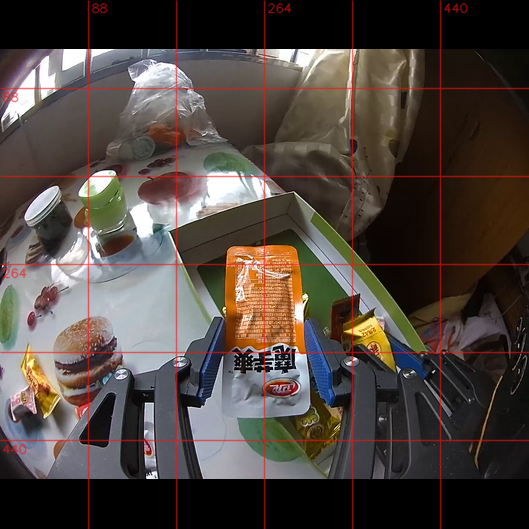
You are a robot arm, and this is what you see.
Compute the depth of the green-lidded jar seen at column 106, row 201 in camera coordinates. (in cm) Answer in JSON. {"estimate_cm": 16.3}
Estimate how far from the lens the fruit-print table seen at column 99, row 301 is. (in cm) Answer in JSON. {"estimate_cm": 15.1}
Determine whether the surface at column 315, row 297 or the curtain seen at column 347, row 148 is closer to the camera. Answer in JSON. {"estimate": "surface at column 315, row 297"}
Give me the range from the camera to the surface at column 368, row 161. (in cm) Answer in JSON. {"estimate_cm": 40.5}
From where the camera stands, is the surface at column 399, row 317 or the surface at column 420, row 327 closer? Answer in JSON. {"estimate": "surface at column 399, row 317"}
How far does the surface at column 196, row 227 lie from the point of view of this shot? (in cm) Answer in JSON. {"estimate_cm": 17.9}
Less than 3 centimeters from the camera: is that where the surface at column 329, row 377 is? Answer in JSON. {"estimate": false}
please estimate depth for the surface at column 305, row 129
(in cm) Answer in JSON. {"estimate_cm": 48.8}
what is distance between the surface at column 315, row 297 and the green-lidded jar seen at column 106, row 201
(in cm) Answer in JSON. {"estimate_cm": 24.4}
